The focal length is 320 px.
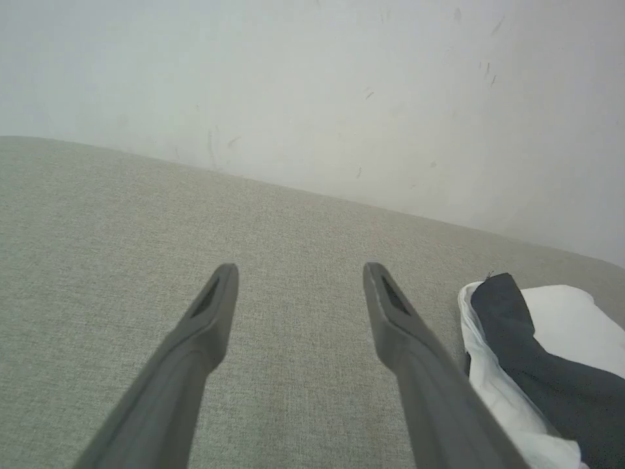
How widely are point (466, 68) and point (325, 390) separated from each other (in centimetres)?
50.8

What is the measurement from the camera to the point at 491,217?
2.153 feet

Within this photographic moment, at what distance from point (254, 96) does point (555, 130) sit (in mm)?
525

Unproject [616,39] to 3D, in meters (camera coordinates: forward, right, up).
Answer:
(0.463, 0.474, 0.304)

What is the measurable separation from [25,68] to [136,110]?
167mm

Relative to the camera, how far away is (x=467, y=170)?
59.0 cm

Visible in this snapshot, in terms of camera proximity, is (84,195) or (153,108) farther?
(153,108)

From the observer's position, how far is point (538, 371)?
0.208 m

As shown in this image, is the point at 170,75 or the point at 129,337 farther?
the point at 170,75

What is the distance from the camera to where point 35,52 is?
17.45 inches

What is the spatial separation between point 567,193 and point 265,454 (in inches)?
28.96

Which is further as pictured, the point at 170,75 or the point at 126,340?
the point at 170,75

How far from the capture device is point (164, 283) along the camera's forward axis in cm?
23.7

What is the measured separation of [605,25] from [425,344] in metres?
0.662

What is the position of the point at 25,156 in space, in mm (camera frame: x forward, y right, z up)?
(350, -327, 88)

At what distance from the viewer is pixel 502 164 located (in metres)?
0.585

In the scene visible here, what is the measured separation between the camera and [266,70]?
18.67 inches

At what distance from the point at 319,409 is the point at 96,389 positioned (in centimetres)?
12.5

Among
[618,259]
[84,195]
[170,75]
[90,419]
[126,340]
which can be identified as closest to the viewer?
[90,419]

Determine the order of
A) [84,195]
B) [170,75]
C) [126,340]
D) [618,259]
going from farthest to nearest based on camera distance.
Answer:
[618,259] → [170,75] → [84,195] → [126,340]

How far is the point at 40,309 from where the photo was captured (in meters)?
0.198

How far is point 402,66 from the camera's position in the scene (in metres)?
0.479

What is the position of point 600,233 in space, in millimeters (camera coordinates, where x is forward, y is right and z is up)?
(699, 646, 2)
